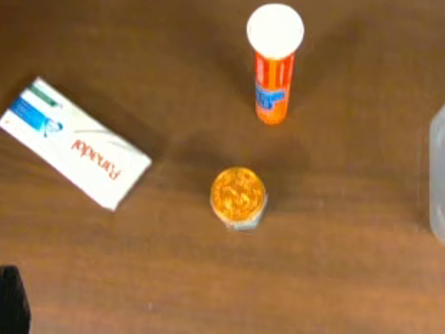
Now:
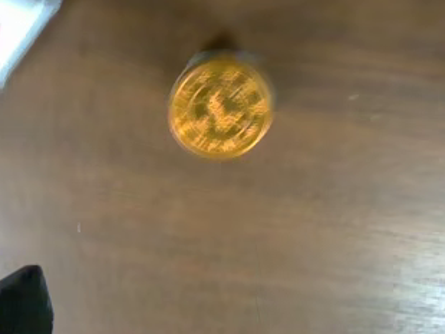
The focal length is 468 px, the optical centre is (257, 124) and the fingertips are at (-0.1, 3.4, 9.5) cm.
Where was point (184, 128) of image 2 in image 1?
[218, 204]
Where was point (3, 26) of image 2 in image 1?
[122, 170]
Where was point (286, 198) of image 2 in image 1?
[287, 275]
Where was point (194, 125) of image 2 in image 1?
[223, 202]
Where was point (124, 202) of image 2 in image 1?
[180, 285]
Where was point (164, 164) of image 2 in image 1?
[206, 255]
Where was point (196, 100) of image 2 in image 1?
[224, 189]
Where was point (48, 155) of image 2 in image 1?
[135, 252]
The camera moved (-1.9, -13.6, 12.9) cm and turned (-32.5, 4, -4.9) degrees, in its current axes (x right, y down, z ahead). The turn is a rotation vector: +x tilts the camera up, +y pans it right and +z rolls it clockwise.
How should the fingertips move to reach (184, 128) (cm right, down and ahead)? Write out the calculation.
In image 1: (218, 204)
Lens distortion: small
With the camera's turn undone = (218, 204) rotated by (32.5, -4, 4.9) degrees = (185, -79)
Disparity in y = -79 − 128 = -207 px
Pixels from centre = -79 − 124 = -203 px
Depth = (focal length × move down − pixels from centre × move ahead) ÷ disparity = (468 × (-13.6) − (-203) × 12.9) ÷ (-207) = (-6364.8 − (-2618.7)) ÷ (-207) = -3746.1 ÷ (-207) = 18.1 cm
Right of the camera = (x − centre x) × depth ÷ focal length = (184 − 257) × 18.1 ÷ 468 = -2.8 cm
Down from the camera = (y − centre y) × depth ÷ focal length = (128 − 124) × 18.1 ÷ 468 = 0.2 cm
From the fingertips = (right, down, depth) − fingertips = (-2.8, 0.2, 18.1) − (-0.1, 3.4, 9.5) = (-2.7, -3.2, 8.6) cm
Would the fingertips close on that exact spot? no
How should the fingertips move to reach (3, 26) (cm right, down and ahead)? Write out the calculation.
In image 1: (122, 170)
Lens distortion: small
With the camera's turn undone = (122, 170) rotated by (32.5, -4, 4.9) degrees = (74, -132)
Disparity in y = -132 − 26 = -158 px
Pixels from centre = -132 − 124 = -256 px
Depth = (focal length × move down − pixels from centre × move ahead) ÷ disparity = (468 × (-13.6) − (-256) × 12.9) ÷ (-158) = (-6364.8 − (-3302.4)) ÷ (-158) = -3062.4 ÷ (-158) = 19.4 cm
Right of the camera = (x − centre x) × depth ÷ focal length = (3 − 257) × 19.4 ÷ 468 = -10.5 cm
Down from the camera = (y − centre y) × depth ÷ focal length = (26 − 124) × 19.4 ÷ 468 = -4.1 cm
From the fingertips = (right, down, depth) − fingertips = (-10.5, -4.1, 19.4) − (-0.1, 3.4, 9.5) = (-10.4, -7.5, 9.9) cm
Would the fingertips close on that exact spot? no
